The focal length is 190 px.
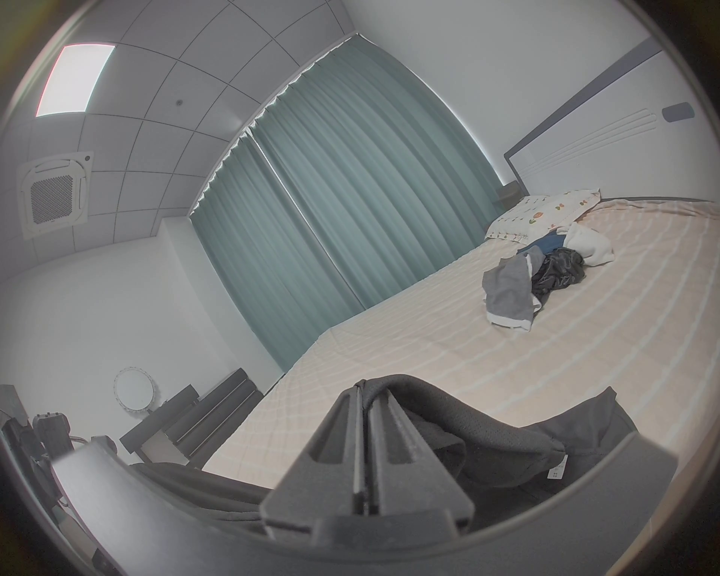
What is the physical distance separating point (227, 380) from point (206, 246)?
1.880 meters

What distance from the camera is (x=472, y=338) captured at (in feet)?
1.589

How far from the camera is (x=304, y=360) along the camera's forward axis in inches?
50.76

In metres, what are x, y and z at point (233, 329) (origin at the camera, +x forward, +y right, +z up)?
(2.302, -1.687, -0.559)

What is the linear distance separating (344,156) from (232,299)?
7.700 feet

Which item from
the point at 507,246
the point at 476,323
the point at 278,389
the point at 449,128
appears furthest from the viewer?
the point at 449,128

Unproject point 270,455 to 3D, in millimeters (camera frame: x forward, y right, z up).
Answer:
(468, -284, -534)

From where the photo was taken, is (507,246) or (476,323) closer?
(476,323)

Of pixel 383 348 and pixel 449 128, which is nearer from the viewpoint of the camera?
pixel 383 348

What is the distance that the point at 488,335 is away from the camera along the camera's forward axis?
44.5cm

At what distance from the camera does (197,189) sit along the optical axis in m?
2.048

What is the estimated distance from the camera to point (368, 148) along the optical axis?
4.978 ft

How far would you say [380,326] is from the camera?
41.17 inches

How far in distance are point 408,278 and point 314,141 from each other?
1.629 meters

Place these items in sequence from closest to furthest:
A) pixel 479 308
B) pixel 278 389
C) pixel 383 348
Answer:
pixel 479 308
pixel 383 348
pixel 278 389

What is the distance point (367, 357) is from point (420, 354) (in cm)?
27.4

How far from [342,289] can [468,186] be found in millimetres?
1525

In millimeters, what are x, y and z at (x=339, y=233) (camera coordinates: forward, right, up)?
(1820, -189, 518)

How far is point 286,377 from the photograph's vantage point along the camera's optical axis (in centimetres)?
112.9

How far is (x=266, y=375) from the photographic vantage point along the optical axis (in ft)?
7.819

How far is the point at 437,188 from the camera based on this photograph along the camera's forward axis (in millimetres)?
1484

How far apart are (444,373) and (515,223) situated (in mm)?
886
